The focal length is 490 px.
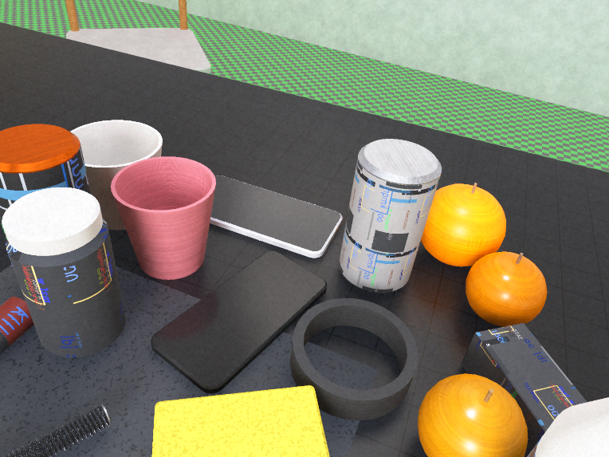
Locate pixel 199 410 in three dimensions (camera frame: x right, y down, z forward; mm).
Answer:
(-65, 112, 306)

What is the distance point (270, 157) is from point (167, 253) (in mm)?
239

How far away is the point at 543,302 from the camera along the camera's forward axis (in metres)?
0.39

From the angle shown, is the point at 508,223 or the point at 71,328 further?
the point at 508,223

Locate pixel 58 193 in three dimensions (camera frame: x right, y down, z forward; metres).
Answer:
(-0.160, -0.023, 0.323)

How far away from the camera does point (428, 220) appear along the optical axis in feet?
1.47

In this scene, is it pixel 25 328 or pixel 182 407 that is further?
pixel 25 328

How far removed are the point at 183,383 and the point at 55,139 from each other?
19.8 cm

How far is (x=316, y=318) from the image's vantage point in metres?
0.38

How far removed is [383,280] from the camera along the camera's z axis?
42.3 cm

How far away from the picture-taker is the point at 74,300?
320 mm

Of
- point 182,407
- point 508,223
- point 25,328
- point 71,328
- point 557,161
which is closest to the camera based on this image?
point 182,407

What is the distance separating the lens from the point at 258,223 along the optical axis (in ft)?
1.60

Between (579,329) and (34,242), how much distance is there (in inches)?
16.71

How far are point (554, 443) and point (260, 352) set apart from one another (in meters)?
0.22

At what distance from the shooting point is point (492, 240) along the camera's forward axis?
0.43m

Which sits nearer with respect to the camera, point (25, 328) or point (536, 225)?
point (25, 328)

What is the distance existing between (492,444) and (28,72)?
77.3 cm

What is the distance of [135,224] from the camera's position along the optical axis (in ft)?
1.25

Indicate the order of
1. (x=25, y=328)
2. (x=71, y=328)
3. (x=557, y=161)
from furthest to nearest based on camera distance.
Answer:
1. (x=557, y=161)
2. (x=25, y=328)
3. (x=71, y=328)

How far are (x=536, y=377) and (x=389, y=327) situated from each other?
10.7 centimetres

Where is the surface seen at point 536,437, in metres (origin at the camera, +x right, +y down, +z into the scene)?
(0.146, 0.131, 0.311)

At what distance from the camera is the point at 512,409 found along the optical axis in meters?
0.29
